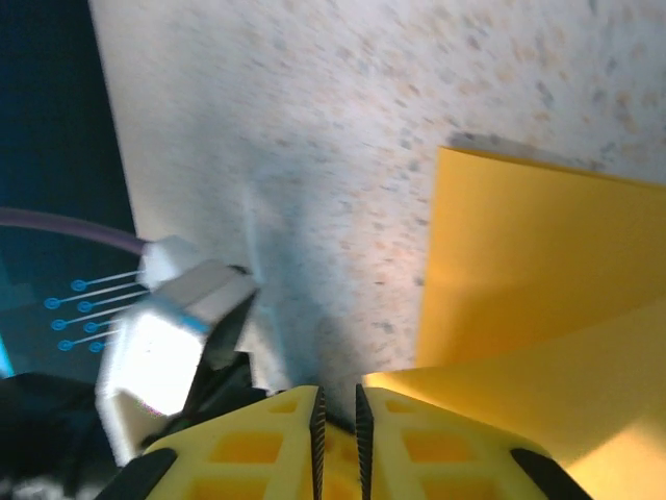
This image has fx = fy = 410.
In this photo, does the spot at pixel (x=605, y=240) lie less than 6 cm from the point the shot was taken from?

no

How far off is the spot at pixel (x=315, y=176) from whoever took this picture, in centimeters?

approximately 16.2 cm

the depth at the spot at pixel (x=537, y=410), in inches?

approximately 3.8 in

